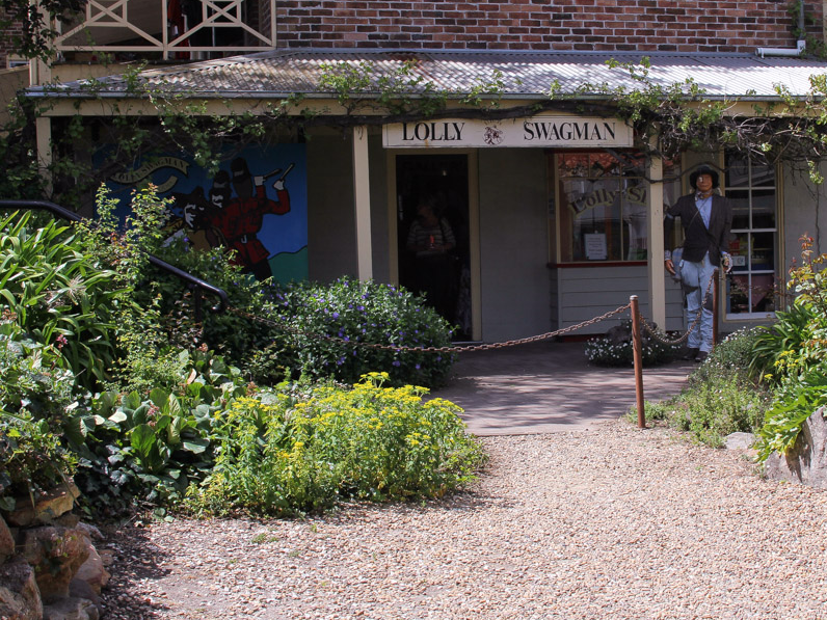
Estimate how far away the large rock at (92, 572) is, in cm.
391.8
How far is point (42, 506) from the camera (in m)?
3.771
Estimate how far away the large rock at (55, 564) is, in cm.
365.8
